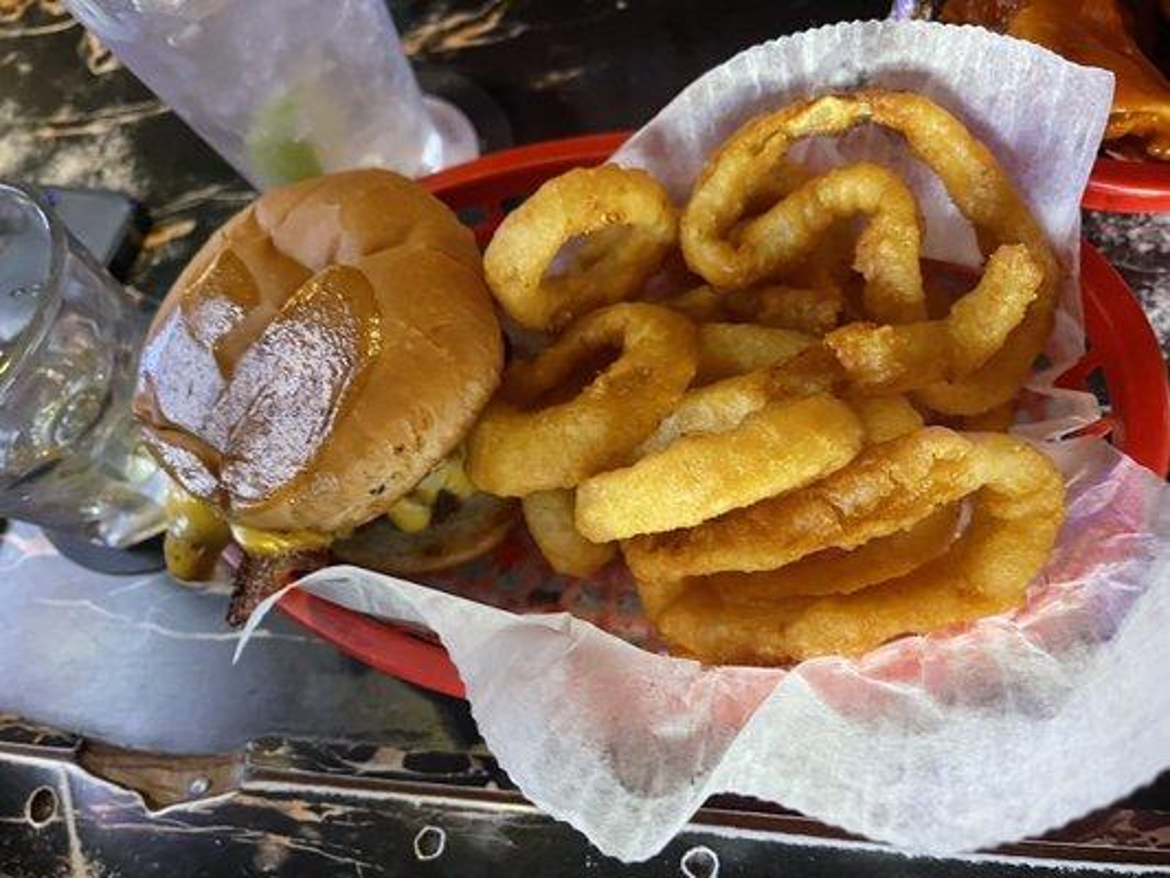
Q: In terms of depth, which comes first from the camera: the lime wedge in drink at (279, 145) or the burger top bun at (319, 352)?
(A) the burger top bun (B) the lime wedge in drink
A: (A)
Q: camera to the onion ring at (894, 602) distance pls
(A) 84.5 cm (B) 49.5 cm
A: (B)
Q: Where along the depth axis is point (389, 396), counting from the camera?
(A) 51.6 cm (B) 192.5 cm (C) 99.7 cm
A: (A)
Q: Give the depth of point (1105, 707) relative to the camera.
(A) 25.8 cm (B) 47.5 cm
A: (B)
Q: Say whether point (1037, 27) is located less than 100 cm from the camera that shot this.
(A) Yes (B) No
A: (A)
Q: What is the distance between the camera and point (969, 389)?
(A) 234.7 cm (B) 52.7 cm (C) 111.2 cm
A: (B)
